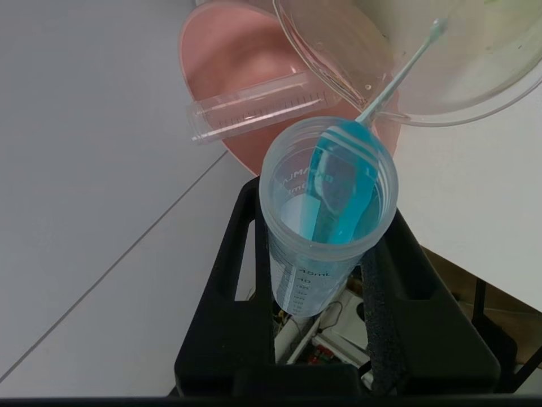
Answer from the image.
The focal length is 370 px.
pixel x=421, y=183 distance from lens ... 298 millimeters
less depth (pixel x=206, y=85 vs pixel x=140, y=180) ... pixel x=206, y=85
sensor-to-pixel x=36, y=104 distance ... 244 millimeters
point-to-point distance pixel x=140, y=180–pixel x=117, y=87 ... 98 millimeters
